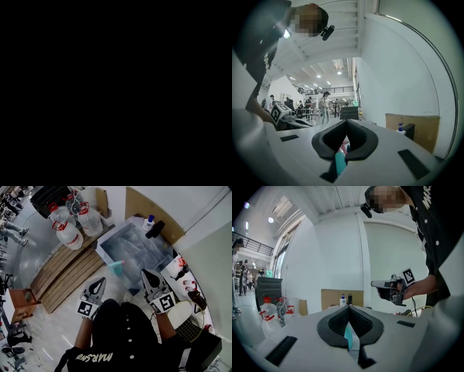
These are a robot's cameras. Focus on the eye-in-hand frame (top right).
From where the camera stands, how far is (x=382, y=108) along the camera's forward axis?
0.723m

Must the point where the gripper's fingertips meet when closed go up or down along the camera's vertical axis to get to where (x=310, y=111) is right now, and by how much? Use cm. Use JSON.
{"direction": "down", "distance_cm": 117.6}

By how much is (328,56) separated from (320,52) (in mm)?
368

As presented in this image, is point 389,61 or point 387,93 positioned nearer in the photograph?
point 389,61

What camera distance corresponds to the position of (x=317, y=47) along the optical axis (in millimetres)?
1357

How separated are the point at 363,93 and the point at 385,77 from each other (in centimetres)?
131.3

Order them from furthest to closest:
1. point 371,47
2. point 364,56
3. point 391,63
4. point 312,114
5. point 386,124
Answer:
point 312,114 → point 364,56 → point 371,47 → point 386,124 → point 391,63

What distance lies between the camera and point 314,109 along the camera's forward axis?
2964mm

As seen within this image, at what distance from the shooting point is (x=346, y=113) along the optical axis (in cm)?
146.4

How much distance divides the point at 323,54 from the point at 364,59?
1359mm

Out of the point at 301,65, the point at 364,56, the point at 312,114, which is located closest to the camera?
the point at 364,56

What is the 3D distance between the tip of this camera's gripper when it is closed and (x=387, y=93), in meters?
0.713

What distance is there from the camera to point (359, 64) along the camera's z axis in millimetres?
2045

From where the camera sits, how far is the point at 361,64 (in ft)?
5.899

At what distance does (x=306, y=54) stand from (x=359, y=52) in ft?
5.986

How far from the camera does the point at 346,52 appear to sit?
1.531m

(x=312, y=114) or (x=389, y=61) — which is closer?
(x=389, y=61)

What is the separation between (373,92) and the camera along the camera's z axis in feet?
3.389

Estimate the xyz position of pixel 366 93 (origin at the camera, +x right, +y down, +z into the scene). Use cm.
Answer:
(57.6, 7.3, 156.7)

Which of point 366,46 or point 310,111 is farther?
point 310,111

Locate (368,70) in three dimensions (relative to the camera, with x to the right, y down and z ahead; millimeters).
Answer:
(497, -491, 1212)

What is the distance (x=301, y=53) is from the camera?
1291mm

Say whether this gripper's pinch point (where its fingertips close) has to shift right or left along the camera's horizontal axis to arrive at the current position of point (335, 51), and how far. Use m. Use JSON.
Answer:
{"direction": "left", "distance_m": 0.364}

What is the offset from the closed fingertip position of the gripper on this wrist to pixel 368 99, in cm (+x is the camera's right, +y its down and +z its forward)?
(59.5, 19.0, 136.8)

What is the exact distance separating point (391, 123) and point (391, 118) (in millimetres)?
57

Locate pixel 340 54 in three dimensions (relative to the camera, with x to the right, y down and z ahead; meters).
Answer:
(-0.194, -1.127, 1.542)

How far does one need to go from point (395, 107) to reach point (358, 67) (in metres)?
2.121
